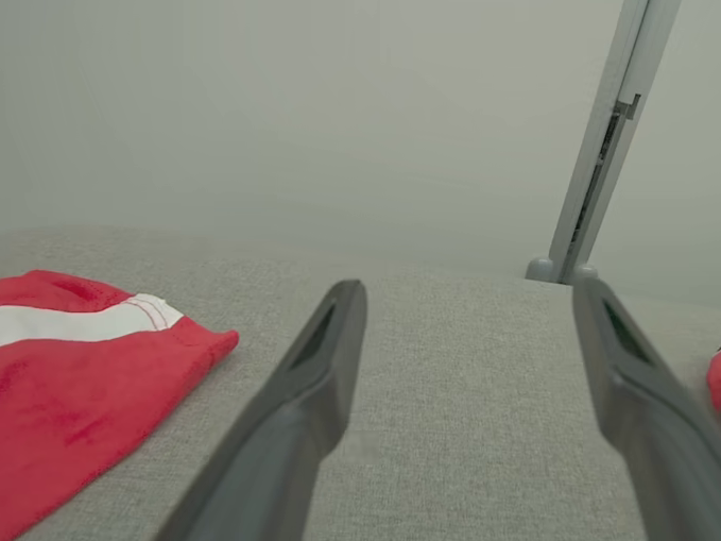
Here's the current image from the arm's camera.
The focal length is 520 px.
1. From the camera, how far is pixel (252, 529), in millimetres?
Its depth is about 66 millimetres.
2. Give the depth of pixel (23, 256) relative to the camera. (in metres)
It's roughly 0.421 metres from the lens.
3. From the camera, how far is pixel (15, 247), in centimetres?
Roughly 43.4 centimetres from the viewpoint.
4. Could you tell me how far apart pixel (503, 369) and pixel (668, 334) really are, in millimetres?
It comes to 167 millimetres.
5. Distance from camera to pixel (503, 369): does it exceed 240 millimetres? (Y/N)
Y
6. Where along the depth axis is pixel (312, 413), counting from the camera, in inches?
3.2 inches from the camera.
